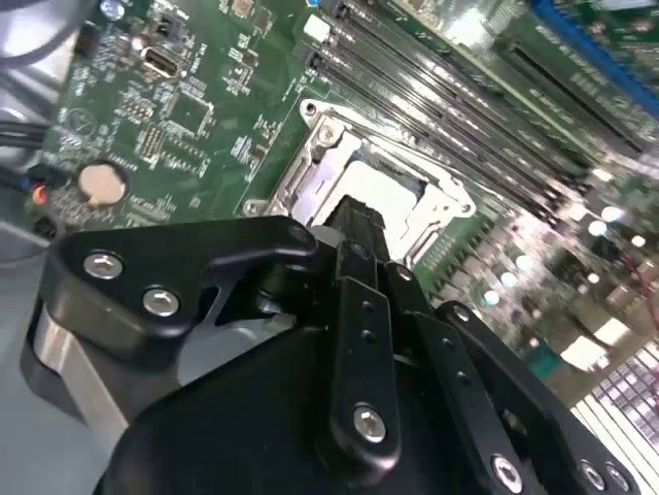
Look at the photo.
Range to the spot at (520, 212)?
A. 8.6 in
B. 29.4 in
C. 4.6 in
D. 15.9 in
A. 8.6 in

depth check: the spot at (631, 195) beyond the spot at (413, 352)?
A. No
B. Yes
B. Yes

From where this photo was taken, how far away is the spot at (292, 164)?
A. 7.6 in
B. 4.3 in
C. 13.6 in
A. 7.6 in

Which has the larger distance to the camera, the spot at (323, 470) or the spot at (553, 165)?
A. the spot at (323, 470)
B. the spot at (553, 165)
B. the spot at (553, 165)

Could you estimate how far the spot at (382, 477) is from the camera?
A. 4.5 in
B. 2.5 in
B. 2.5 in

